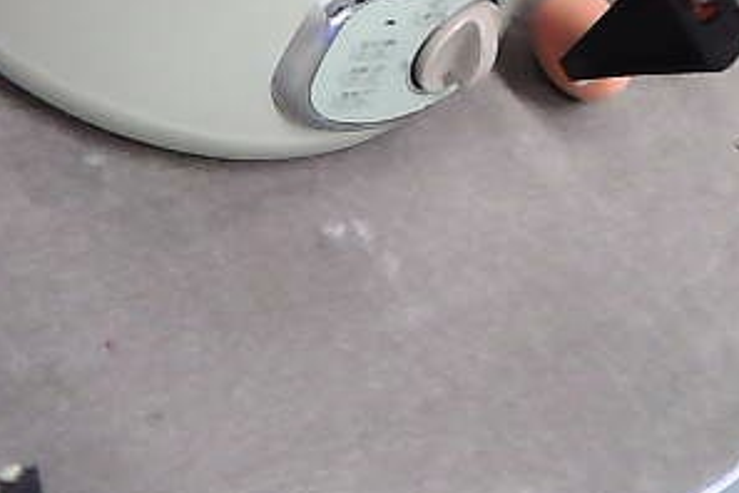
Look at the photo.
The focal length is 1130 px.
[request] For my depth test, please say which of the egg at (566, 11) and the round knob at (454, 58) is the farther object.
A) the round knob
B) the egg
[reply] B
